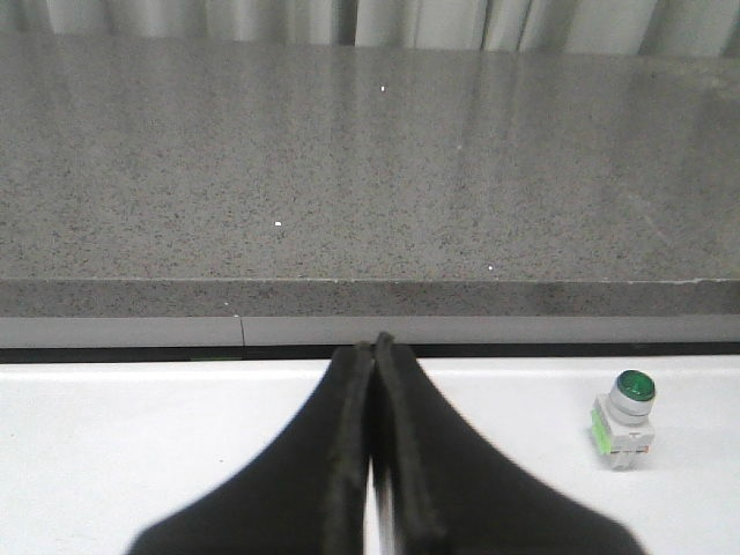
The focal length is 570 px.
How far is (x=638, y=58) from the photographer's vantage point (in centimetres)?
96.3

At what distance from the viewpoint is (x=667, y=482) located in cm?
42.2

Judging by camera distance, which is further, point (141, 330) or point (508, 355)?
point (508, 355)

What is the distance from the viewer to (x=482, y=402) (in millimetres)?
474

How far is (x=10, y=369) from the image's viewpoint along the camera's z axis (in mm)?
478

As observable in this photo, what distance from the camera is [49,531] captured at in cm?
37.3

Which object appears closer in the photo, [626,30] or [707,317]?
[707,317]

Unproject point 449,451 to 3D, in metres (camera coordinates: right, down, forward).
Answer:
(0.010, 0.027, 0.076)

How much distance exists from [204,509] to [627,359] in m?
0.53

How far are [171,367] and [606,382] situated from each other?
0.38 m

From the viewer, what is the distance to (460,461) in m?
0.07

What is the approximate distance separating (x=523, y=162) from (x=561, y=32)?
1.606 feet

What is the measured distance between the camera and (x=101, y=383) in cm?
47.1

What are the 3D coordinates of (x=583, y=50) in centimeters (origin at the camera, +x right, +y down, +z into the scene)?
(37.5, -35.6, 100.9)

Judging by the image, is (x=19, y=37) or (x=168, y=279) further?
(x=19, y=37)

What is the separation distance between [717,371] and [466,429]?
528mm

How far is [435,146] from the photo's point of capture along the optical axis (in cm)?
64.7
